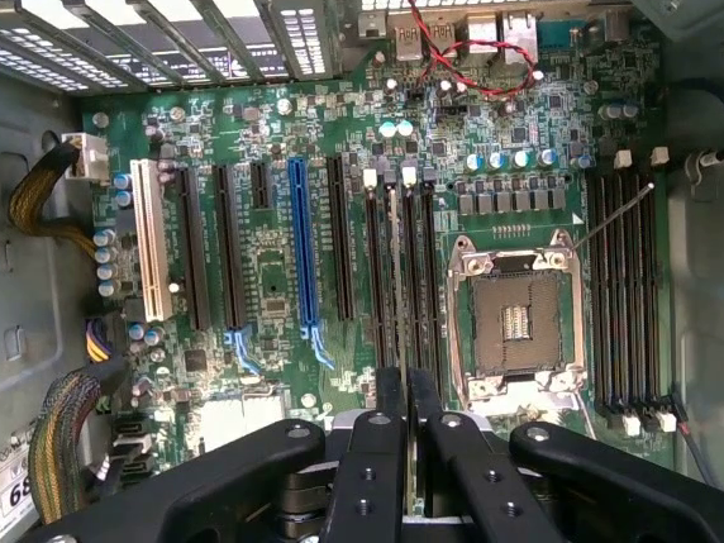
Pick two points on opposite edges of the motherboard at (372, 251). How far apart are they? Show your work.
True size ≈ 31.9 cm
Edges: (97, 261), (665, 242)
Size in pixels = √((665 - 97)² + (261 - 242)²) = 568 px
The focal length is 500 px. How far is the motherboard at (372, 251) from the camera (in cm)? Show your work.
Distance from the camera = focal length · true size / size in pixels = 500 · 31.9 / 568 = 28.1 cm
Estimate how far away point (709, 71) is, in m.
0.243
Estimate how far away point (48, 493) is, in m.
0.199
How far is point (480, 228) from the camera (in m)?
0.281
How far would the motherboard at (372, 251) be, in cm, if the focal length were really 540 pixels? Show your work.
Distance from the camera = focal length · true size / size in pixels = 540 · 31.9 / 568 = 30.3 cm
